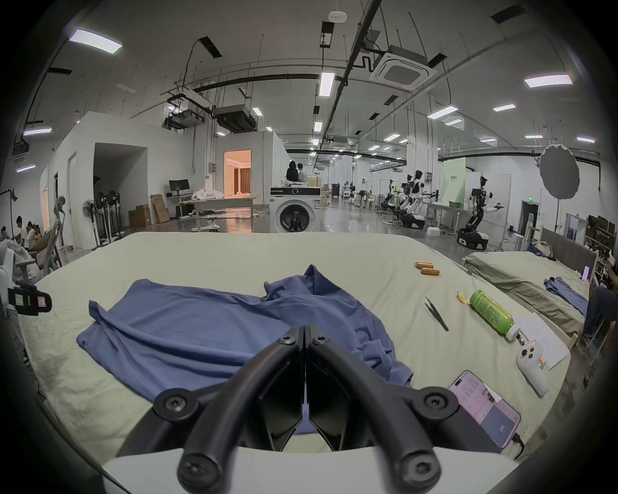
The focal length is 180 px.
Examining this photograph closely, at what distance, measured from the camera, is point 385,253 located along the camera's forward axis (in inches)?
30.27

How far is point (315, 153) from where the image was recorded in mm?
7376

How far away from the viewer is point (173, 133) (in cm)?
439.1

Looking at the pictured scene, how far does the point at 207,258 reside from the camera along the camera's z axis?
2.146 ft

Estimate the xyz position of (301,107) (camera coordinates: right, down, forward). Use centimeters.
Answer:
(-35.1, -654.3, 707.0)

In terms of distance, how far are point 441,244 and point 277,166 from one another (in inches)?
252.24

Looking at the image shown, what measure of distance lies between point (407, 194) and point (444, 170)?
149.2 centimetres

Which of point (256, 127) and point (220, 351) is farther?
point (256, 127)

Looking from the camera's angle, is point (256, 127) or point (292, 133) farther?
point (292, 133)

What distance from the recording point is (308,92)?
20.230 feet

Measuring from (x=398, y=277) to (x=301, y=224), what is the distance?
69.82 inches

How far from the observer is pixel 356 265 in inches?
25.29

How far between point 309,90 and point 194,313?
8.81m

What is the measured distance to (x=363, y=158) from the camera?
7297 millimetres

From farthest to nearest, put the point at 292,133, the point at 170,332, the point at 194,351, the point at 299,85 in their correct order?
the point at 292,133, the point at 299,85, the point at 170,332, the point at 194,351

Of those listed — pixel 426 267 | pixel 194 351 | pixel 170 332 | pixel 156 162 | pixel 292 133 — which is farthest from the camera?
pixel 292 133

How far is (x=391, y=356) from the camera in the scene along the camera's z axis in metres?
0.24

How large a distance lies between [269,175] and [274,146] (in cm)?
119.1

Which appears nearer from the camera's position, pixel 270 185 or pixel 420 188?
pixel 420 188

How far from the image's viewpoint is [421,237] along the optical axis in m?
3.57

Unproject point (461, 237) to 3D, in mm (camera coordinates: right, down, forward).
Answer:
(3241, -197, 3037)

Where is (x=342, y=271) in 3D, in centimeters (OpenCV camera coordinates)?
(11.0, 8.0, 59.2)

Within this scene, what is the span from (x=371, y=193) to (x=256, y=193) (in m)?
4.66
